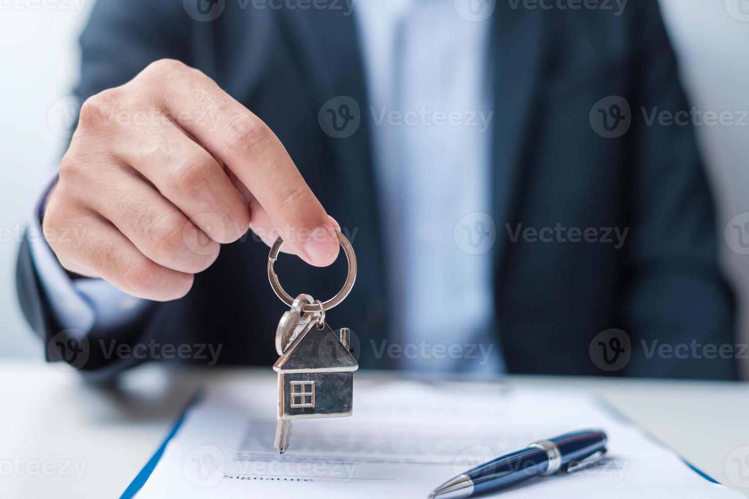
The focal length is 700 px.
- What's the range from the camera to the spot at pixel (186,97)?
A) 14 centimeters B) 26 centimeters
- B
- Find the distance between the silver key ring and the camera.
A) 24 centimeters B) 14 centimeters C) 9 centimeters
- A
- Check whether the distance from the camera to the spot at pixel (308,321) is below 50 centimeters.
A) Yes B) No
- A
